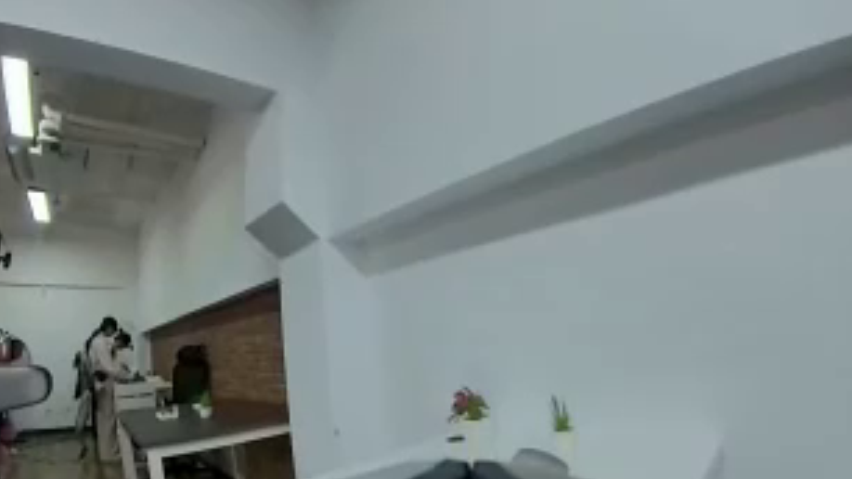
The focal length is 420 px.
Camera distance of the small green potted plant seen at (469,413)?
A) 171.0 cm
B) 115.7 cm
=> B
